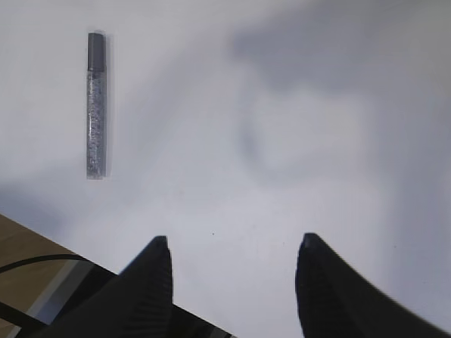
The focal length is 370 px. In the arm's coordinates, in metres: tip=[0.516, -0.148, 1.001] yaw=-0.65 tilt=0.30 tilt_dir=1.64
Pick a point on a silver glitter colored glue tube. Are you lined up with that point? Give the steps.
Silver glitter colored glue tube: at (96, 44)
Spot straight below the gripper: (274, 148)
Error right in the picture ≈ -0.160 m
Error up in the picture ≈ 0.088 m
Picture right, in the arm's axes = (cos(yaw), sin(yaw)) = (cos(-0.65), sin(-0.65)) = (0.796, -0.605)
Picture up, in the arm's axes = (-sin(yaw), cos(yaw)) = (0.605, 0.796)
Move = error right × picture right + error up × picture up = -0.160 × (0.796, -0.605) + 0.088 × (0.605, 0.796) = (-0.074, 0.167) m
New position = tip + move = (0.516, -0.148) + (-0.074, 0.167) = (0.442, 0.019) m
Length of the move = √((-0.074)² + 0.167²) = 0.183 m
Lined up (within 0.02 m)? 0.183 ≥ 0.02, so no
